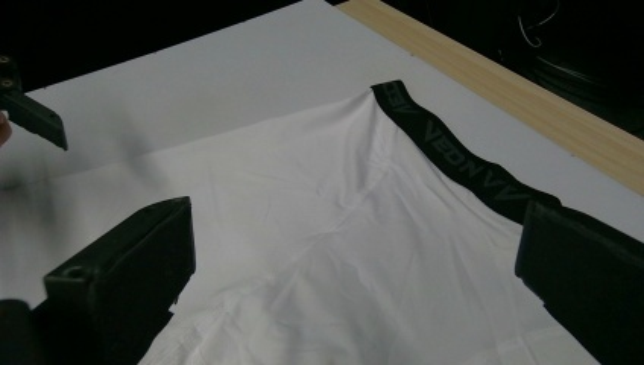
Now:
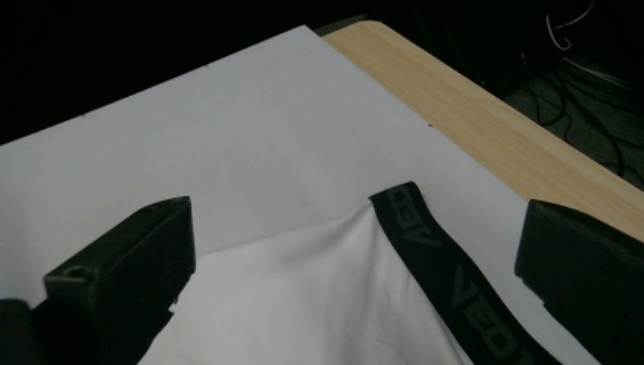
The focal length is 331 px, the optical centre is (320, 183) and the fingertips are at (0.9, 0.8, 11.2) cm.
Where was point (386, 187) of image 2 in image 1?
[380, 82]
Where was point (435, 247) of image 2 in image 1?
[415, 113]
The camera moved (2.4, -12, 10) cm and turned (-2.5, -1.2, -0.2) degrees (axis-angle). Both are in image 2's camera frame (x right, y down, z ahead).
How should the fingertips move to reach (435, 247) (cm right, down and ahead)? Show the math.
In image 1: (415, 113)
Lens distortion: small
With the camera's turn undone = (415, 113) rotated by (2.5, 1.2, 0.2) degrees = (424, 98)
Shift in y = 98 − 247 = -149 px
Pixels from centre = 98 − 183 = -85 px
Depth = (focal length × move down − pixels from centre × move ahead) / shift = (331 × (-12) − (-85) × 10) / (-149) = (-3972 − (-850)) / (-149) = -3122 / (-149) = 21.0 cm
Right of the camera = (x − centre x) × depth / focal length = (435 − 320) × 21.0 / 331 = 7.3 cm
Down from the camera = (y − centre y) × depth / focal length = (247 − 183) × 21.0 / 331 = 4.1 cm
From the fingertips = (right, down, depth) − fingertips = (7.3, 4.1, 21.0) − (0.9, 0.8, 11.2) = (6.4, 3.3, 9.8) cm
Between the fingers? no
